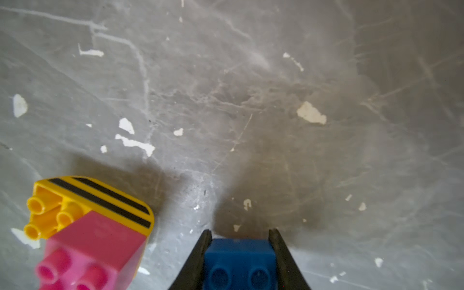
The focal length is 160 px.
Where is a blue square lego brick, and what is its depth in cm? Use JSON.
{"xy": [240, 267], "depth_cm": 6.5}
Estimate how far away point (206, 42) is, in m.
0.068
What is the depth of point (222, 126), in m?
0.076
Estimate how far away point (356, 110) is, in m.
0.071
